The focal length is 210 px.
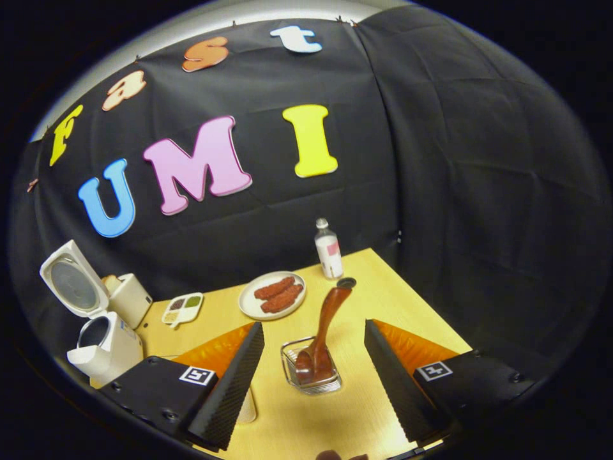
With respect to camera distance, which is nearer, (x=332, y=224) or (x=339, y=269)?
(x=339, y=269)

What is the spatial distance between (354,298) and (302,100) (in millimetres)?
746

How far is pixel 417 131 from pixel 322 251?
63.4 centimetres

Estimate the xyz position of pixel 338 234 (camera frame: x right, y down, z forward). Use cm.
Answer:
(12.6, 2.1, 79.3)

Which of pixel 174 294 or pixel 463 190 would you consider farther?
pixel 174 294

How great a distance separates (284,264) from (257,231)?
0.591 ft

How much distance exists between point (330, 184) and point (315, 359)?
63.2cm

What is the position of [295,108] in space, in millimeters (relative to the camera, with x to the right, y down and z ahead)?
(-40, -488, 610)

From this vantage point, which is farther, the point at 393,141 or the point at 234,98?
the point at 393,141

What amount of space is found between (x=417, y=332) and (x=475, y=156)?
619 millimetres

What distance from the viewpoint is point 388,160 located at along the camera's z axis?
2.454 ft

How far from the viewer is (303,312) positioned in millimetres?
465

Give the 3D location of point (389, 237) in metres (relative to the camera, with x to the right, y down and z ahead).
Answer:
(0.369, 0.036, 0.856)

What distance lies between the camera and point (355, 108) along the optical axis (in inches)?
25.64

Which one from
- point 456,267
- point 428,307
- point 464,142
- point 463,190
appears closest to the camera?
point 428,307

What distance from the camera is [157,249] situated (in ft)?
2.126

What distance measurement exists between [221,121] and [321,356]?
77.2 cm

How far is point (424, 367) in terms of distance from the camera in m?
0.061

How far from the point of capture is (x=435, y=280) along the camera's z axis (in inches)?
29.39

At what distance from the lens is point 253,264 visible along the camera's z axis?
754 mm

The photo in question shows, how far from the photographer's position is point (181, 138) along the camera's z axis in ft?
1.806

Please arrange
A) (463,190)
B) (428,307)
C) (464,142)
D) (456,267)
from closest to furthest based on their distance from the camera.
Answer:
(428,307), (464,142), (463,190), (456,267)

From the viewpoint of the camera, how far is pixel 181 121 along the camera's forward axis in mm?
526
